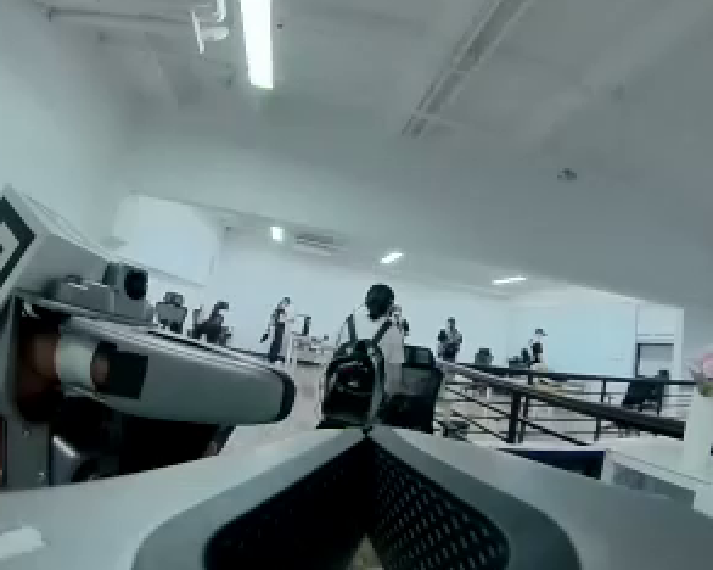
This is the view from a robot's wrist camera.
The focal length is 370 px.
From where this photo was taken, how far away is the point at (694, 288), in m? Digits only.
4.339
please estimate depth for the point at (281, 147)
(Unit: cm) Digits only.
361.5
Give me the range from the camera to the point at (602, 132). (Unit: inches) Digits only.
126.1
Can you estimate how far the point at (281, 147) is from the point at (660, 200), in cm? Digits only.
511.2
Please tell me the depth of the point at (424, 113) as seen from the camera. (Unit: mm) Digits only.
3303
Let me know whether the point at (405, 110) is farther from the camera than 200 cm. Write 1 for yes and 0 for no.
1
